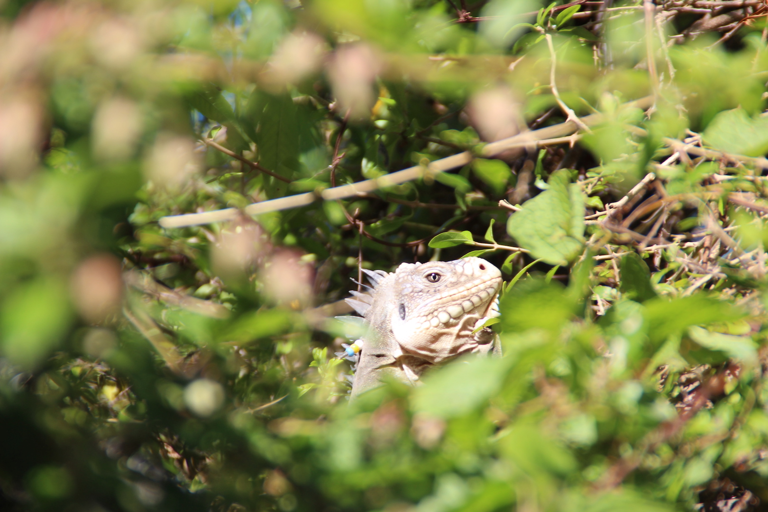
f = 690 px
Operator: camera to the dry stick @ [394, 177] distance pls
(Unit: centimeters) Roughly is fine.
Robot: It's about 52 centimeters away.
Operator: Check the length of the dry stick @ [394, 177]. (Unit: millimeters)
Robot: It measures roughly 360 millimeters.
